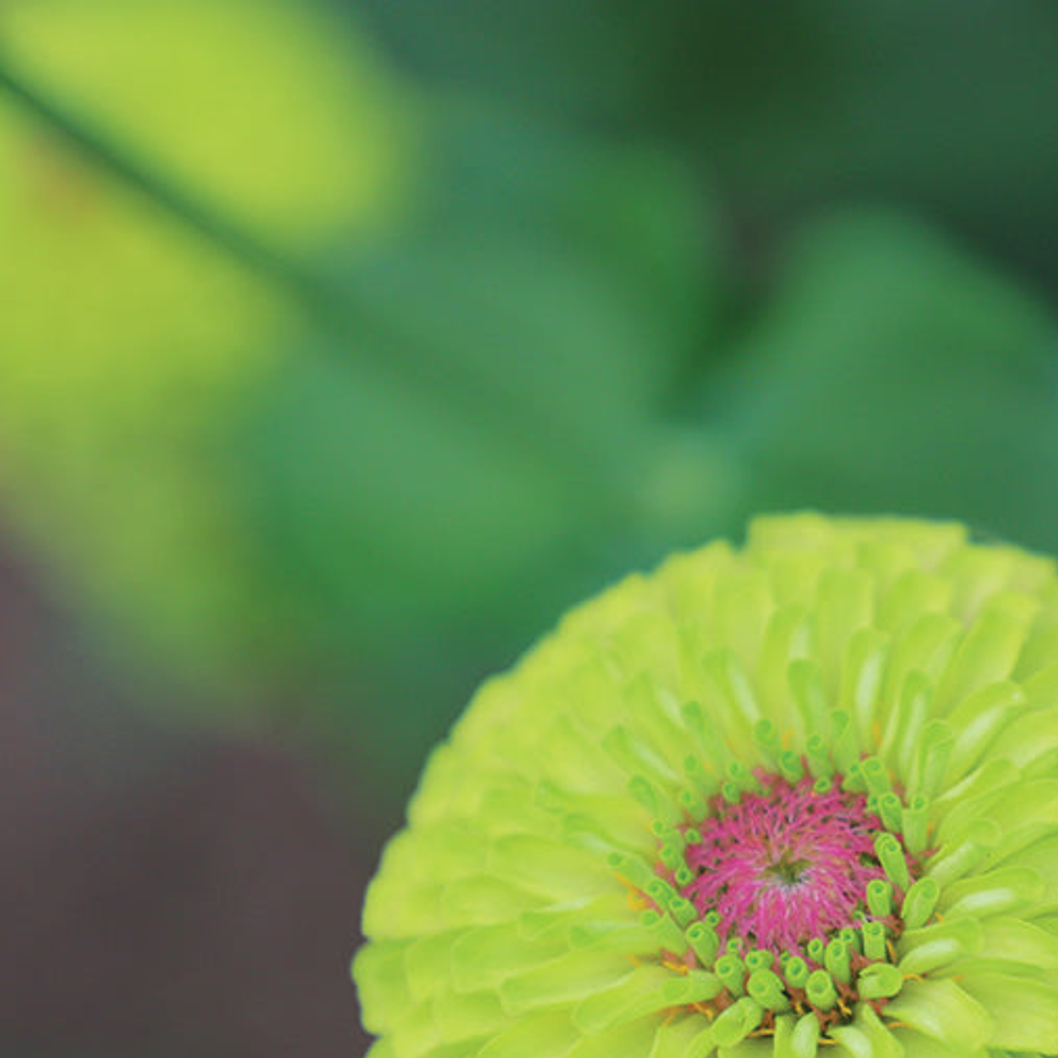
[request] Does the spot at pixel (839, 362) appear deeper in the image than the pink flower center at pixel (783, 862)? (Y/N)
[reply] Y
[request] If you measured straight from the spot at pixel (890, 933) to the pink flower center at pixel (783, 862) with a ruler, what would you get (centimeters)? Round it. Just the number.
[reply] 1
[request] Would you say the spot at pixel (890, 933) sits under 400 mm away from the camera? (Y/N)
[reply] Y
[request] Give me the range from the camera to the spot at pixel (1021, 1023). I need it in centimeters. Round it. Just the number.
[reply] 18
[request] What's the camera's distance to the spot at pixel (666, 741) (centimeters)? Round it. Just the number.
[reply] 20
